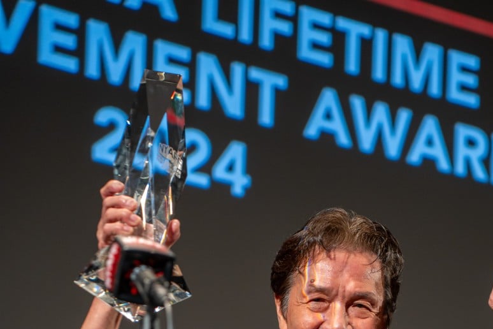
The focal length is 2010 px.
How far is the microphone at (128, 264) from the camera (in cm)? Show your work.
Edges: (103, 271), (173, 271)
Physical size across the line of sight ≈ 7.7 cm
Apparent size = 173 − 103 = 70 px
Distance = focal length × physical size / apparent size = 2010 × 7.7 / 70 = 221.1 cm
